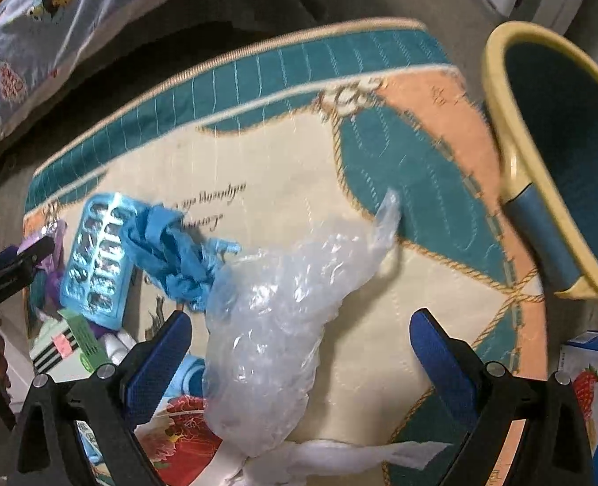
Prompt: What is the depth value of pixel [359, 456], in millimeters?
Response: 105 millimeters.

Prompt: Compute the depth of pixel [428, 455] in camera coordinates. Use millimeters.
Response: 99 millimeters.

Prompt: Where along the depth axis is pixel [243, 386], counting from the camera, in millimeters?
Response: 112 millimeters.

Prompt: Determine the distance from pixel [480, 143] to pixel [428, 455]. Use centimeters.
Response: 18.6 centimeters.

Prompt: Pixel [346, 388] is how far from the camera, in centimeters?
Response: 13.5 centimeters.

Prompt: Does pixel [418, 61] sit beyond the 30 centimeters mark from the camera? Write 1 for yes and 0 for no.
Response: 0

